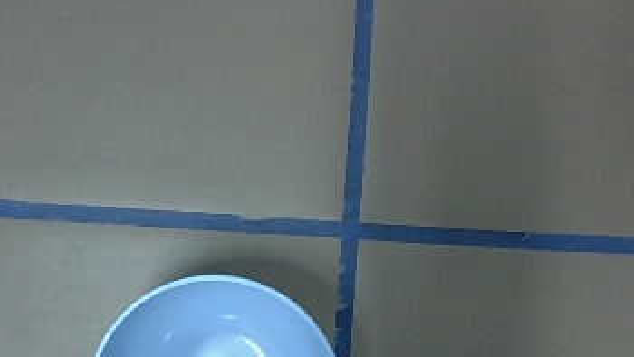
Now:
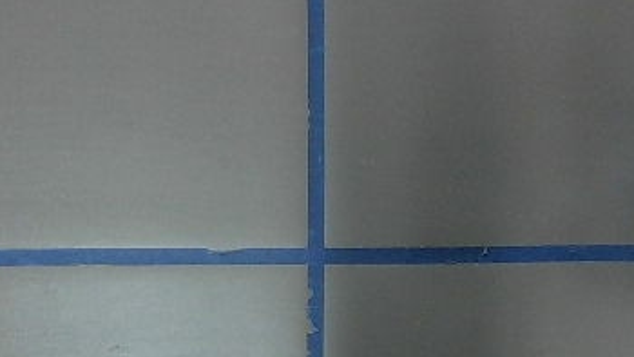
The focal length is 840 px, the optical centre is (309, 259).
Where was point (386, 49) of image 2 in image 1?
[438, 20]
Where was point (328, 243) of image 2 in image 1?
[364, 218]
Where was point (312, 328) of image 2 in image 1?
[342, 305]
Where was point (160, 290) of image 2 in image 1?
[188, 255]
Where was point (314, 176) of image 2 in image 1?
[353, 148]
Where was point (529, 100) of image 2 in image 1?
[583, 82]
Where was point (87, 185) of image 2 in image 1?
[120, 143]
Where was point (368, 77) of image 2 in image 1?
[417, 48]
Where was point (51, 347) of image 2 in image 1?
[73, 305]
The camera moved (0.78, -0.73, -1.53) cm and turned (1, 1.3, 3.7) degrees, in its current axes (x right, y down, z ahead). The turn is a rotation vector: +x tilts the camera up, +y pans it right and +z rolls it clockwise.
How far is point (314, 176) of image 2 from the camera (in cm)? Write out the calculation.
Same point in image 1: (353, 148)
Lens distortion: small
Corrected for the turn = (353, 148) rotated by (-1, -1.3, -3.7) degrees = (327, 161)
Disparity in y = 161 - 176 = -15 px
Pixels from centre = 161 - 259 = -98 px
Depth = (focal length * move down - pixels from centre * move ahead) / disparity = (840 * (-0.73) - (-98) * (-1.53)) / (-15) = (-613.2 - 149.94) / (-15) = -763.14 / (-15) = 50.9 cm
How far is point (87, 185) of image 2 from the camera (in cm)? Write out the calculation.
Same point in image 1: (120, 143)
Lens distortion: small
Corrected for the turn = (120, 143) rotated by (-1, -1.3, -3.7) degrees = (94, 170)
Disparity in y = 170 - 185 = -15 px
Pixels from centre = 170 - 259 = -89 px
Depth = (focal length * move down - pixels from centre * move ahead) / disparity = (840 * (-0.73) - (-89) * (-1.53)) / (-15) = (-613.2 - 136.17) / (-15) = -749.37 / (-15) = 50.0 cm
